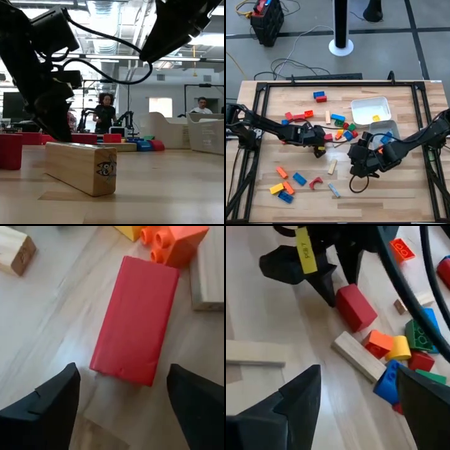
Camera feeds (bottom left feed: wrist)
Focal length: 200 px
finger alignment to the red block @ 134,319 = right: 0.005 meters / up: 0.032 meters
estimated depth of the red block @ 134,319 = 0.096 meters
